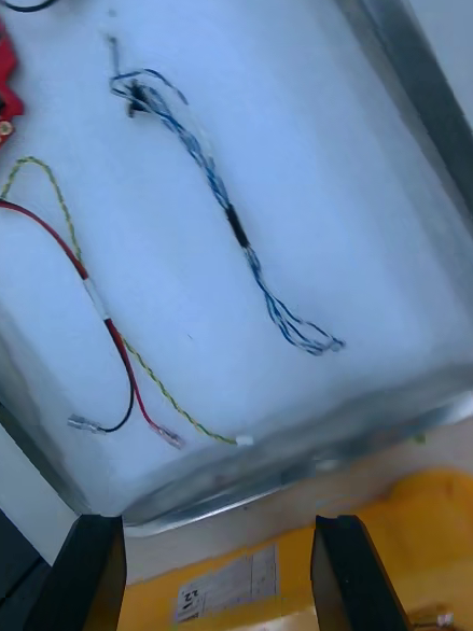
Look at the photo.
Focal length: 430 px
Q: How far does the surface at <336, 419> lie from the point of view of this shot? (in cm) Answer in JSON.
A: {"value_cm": 21.2}
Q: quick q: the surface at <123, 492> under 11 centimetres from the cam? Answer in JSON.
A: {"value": false}
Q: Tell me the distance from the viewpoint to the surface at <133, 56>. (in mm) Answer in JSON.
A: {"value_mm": 184}
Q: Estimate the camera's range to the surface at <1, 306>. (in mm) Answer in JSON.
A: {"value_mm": 235}
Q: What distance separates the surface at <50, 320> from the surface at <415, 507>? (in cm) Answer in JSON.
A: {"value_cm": 21.7}
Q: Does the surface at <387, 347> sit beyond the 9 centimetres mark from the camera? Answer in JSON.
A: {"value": true}
